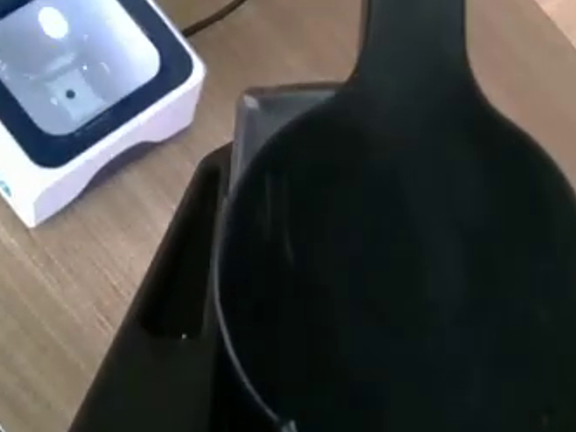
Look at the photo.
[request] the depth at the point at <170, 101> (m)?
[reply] About 0.314 meters
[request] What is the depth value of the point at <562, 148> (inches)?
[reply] About 17.1 inches
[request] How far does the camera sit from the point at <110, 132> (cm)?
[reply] About 30.1 centimeters
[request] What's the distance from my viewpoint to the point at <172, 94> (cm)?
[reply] About 31.4 centimeters
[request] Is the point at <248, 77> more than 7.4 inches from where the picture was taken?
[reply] Yes
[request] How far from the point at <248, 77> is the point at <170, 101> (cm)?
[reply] About 6.5 centimeters
